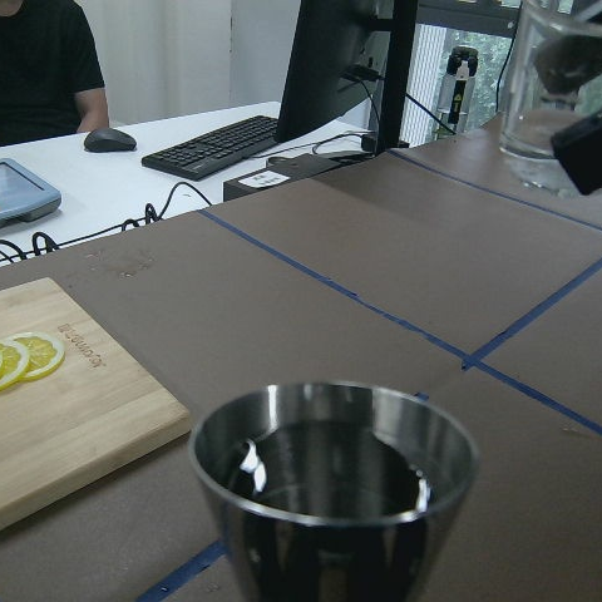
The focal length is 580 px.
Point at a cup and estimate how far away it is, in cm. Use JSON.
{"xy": [336, 483], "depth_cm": 12.4}
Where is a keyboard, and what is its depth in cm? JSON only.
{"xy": [227, 144], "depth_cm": 125.1}
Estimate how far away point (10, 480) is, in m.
0.35
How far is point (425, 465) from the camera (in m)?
0.12
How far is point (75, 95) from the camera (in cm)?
160.3
